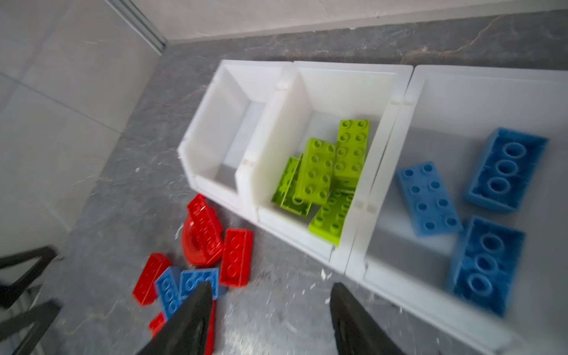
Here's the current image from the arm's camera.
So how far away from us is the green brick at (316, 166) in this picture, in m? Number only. 0.212
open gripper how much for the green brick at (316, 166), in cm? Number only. 3.4
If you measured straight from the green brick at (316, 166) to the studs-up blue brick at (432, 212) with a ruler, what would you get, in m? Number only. 0.111
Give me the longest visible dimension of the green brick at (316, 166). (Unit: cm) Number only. 6.3
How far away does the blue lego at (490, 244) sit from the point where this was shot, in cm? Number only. 16.1
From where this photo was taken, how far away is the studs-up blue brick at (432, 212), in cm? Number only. 17.9
